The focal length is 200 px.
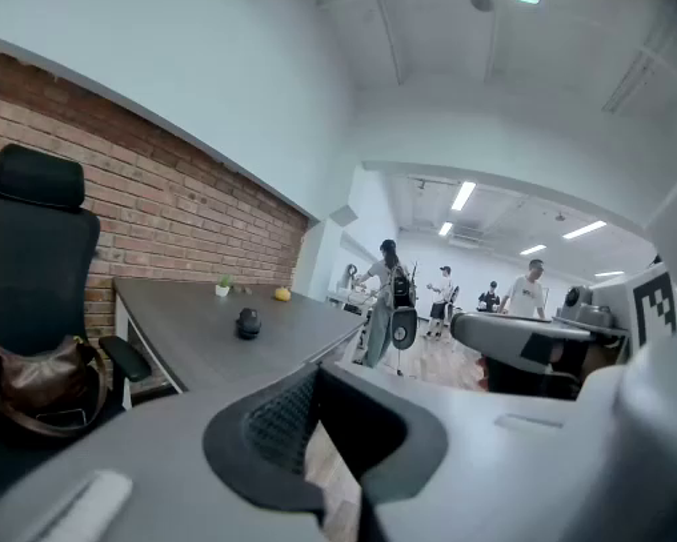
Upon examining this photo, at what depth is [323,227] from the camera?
6.037 feet

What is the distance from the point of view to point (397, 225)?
241.52 inches

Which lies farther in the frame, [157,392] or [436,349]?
[436,349]

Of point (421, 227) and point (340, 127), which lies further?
point (421, 227)

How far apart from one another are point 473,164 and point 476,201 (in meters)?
3.19

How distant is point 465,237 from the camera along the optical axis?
552.0 centimetres

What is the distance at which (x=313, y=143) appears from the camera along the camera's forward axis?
142.6cm

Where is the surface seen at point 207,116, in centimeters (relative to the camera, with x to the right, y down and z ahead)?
(-56.3, -68.4, 63.4)

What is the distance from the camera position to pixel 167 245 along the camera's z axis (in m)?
0.76

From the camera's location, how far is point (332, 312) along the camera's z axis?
1260mm

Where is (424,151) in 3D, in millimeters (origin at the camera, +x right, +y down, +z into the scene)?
(818, -1104, 1639)

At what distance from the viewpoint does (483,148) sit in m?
1.45

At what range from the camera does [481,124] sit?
144.3 centimetres

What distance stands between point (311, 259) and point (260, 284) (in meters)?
0.55

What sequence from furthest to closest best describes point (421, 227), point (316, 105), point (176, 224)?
point (421, 227), point (316, 105), point (176, 224)

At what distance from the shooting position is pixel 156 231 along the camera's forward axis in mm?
692

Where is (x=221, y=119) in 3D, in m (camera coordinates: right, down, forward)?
(-0.530, -0.713, 0.702)

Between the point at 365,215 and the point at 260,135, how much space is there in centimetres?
228.7

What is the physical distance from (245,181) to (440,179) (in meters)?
3.68

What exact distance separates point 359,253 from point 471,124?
8.500ft

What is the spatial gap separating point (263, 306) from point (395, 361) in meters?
2.58

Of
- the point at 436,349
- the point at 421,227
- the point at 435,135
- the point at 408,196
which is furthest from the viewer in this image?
the point at 421,227

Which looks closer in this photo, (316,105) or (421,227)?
(316,105)
